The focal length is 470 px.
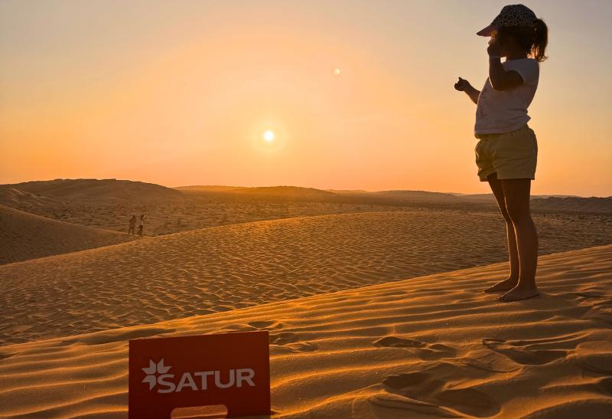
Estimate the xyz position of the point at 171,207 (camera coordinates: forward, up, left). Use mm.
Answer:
(44719, 219, 12786)

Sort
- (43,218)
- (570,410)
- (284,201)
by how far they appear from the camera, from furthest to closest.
1. (284,201)
2. (43,218)
3. (570,410)

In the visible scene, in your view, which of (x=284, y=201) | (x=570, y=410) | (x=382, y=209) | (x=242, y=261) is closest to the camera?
(x=570, y=410)

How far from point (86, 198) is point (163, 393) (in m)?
66.9

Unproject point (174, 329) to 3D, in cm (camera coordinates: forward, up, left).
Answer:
(384, -98, 108)

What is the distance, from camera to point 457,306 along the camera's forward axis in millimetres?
3564

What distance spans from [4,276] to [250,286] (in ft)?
19.5

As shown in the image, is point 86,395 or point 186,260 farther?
point 186,260

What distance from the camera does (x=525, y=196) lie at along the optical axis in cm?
346

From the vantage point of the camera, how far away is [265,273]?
9156 mm

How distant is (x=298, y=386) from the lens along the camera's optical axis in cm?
221

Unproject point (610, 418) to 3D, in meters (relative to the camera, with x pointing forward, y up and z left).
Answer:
(1.71, -0.76, -1.11)

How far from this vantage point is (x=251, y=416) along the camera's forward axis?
1954mm

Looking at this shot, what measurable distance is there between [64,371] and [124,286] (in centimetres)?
598

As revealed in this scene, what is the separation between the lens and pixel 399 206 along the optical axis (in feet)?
164

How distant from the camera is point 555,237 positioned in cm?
1443

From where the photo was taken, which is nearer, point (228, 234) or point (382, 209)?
point (228, 234)

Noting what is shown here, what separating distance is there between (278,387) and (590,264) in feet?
13.6

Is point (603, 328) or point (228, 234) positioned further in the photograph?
point (228, 234)

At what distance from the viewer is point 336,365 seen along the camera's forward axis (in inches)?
96.5

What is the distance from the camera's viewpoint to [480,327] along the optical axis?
2930 mm

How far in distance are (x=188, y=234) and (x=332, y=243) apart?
4829 millimetres

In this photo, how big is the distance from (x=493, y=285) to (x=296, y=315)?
1.75 metres
